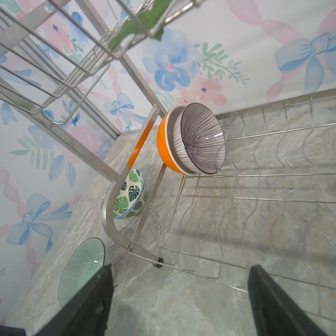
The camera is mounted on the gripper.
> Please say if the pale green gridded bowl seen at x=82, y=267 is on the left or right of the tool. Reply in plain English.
Easy: left.
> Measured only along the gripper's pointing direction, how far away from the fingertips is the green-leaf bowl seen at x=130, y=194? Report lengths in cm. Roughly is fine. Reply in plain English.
Approx. 34 centimeters.
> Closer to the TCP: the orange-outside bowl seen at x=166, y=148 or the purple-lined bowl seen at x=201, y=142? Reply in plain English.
The orange-outside bowl — that one's closer.
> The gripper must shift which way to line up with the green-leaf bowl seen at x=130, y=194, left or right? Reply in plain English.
Left for the green-leaf bowl seen at x=130, y=194.
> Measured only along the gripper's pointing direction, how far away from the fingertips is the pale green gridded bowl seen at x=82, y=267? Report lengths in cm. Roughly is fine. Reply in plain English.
I'd say 20 centimeters.
